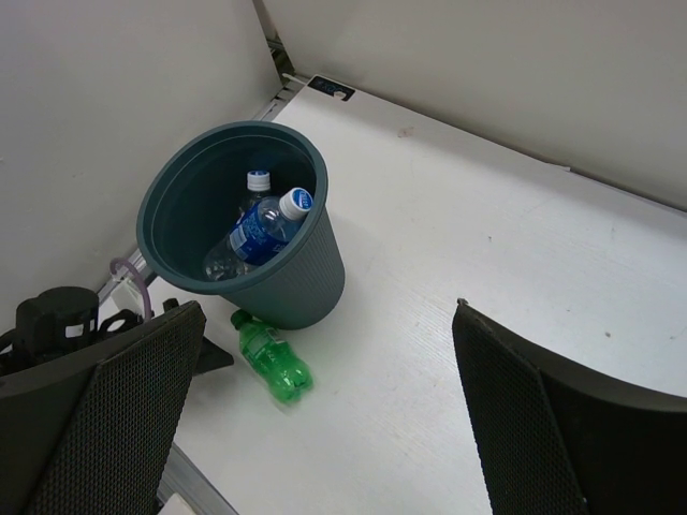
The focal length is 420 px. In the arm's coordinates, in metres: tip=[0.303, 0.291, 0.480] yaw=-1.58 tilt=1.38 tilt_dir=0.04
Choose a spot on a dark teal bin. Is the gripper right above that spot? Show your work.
Dark teal bin: pixel (311, 280)
Going straight down, the gripper lands at: (420, 439)
Offset right in the picture ≈ -0.115 m
Offset up in the picture ≈ 0.178 m
Picture right, in the arm's axes = (cos(yaw), sin(yaw)) = (cos(-1.58), sin(-1.58)) = (-0.009, -1.000)
Picture up, in the arm's axes = (-sin(yaw), cos(yaw)) = (1.000, -0.009)
Move = offset right × picture right + offset up × picture up = -0.115 × (-0.009, -1.000) + 0.178 × (1.000, -0.009) = (0.179, 0.113) m
New position = tip + move = (0.303, 0.291) + (0.179, 0.113) = (0.482, 0.404) m
Length of the move = √(0.179² + 0.113²) = 0.212 m
Lined up (within 0.02 m)? 0.212 ≥ 0.02, so no
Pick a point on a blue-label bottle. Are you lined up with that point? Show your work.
Blue-label bottle: pixel (257, 227)
Going straight down, the gripper lands at: (420, 439)
Offset right in the picture ≈ -0.148 m
Offset up in the picture ≈ 0.198 m
Picture right, in the arm's axes = (cos(yaw), sin(yaw)) = (cos(-1.58), sin(-1.58)) = (-0.009, -1.000)
Picture up, in the arm's axes = (-sin(yaw), cos(yaw)) = (1.000, -0.009)
Move = offset right × picture right + offset up × picture up = -0.148 × (-0.009, -1.000) + 0.198 × (1.000, -0.009) = (0.199, 0.146) m
New position = tip + move = (0.303, 0.291) + (0.199, 0.146) = (0.502, 0.437) m
Length of the move = √(0.199² + 0.146²) = 0.247 m
Lined up (within 0.02 m)? 0.247 ≥ 0.02, so no
